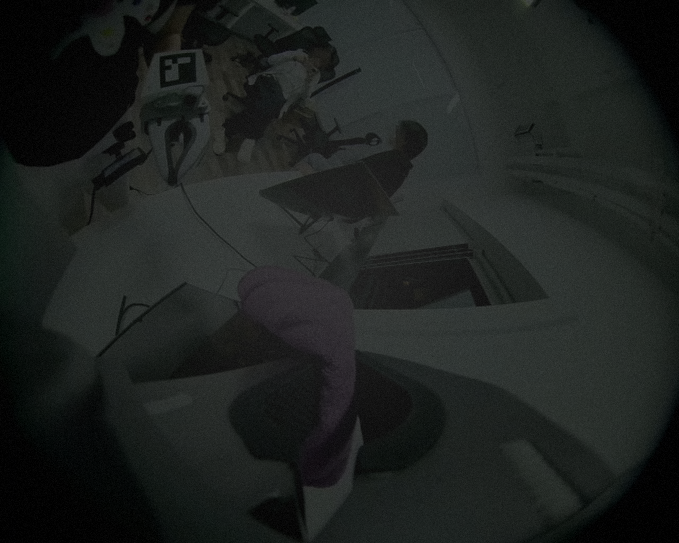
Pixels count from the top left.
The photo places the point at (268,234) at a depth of 651 millimeters.
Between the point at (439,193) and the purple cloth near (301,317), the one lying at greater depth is the point at (439,193).
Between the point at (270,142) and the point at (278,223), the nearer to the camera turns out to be the point at (278,223).
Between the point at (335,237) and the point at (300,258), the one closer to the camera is the point at (300,258).
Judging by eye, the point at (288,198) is 521 millimeters from the camera.
